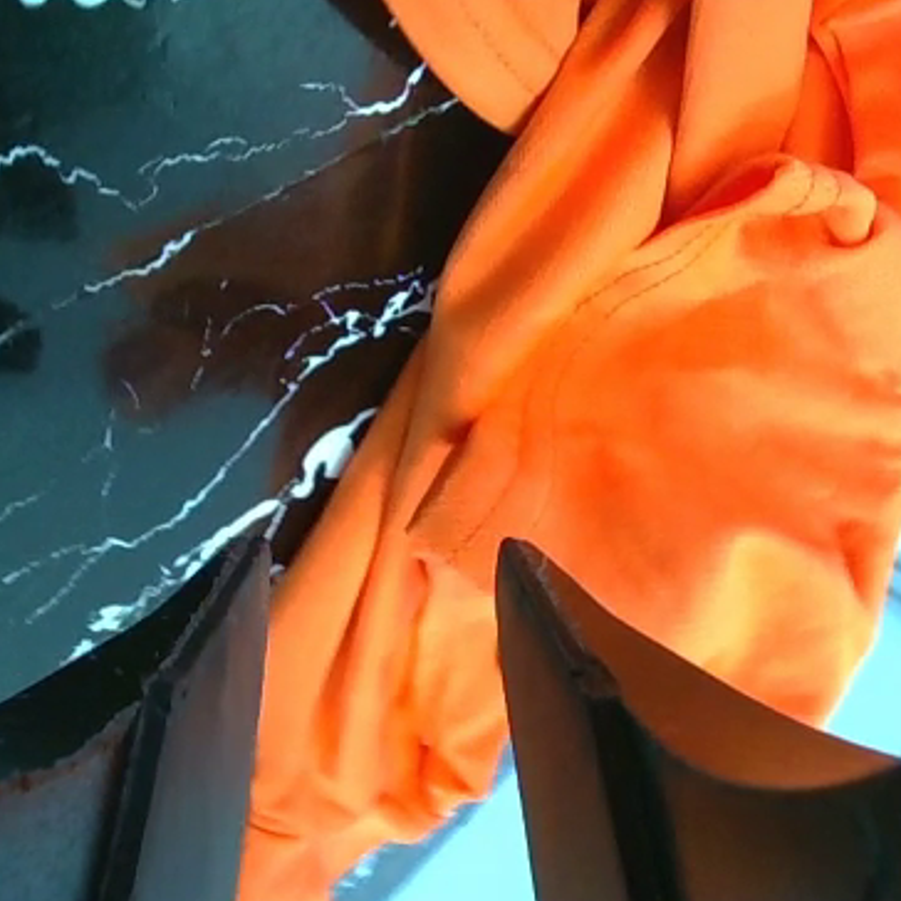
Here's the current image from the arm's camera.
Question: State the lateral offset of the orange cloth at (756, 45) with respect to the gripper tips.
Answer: The sideways correction needed to align the end effector with the orange cloth at (756, 45) is 6.4 cm right.

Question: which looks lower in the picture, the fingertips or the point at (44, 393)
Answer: The fingertips are lower in the picture.

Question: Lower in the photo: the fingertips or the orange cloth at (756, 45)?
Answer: In the photo, the fingertips appear lower than the orange cloth at (756, 45).

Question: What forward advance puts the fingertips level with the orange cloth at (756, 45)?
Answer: Counting only the direction the gripper points, the orange cloth at (756, 45) is ahead of the jaw tips by 7.2 cm.

